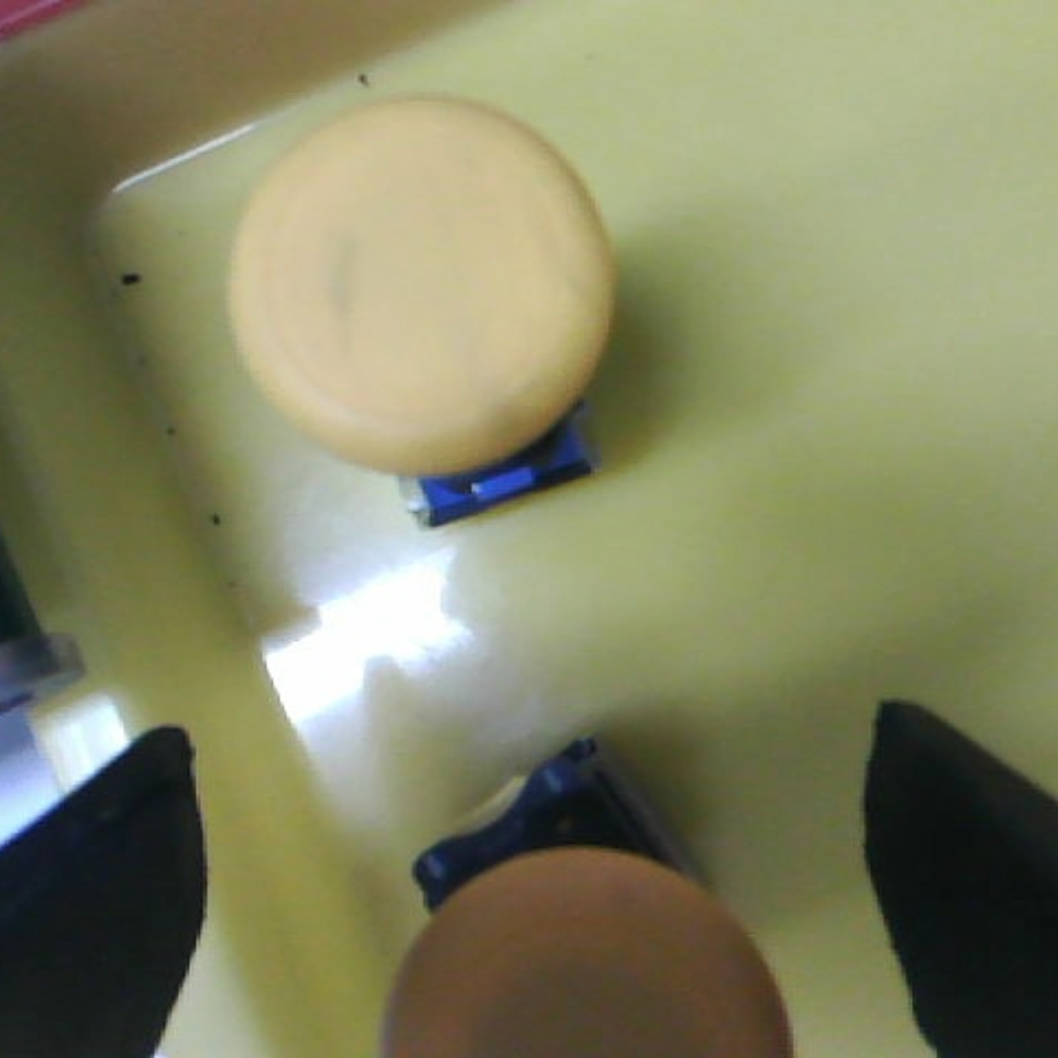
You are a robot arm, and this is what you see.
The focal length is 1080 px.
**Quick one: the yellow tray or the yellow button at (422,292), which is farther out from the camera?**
yellow tray

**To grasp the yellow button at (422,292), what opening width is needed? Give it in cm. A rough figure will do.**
4

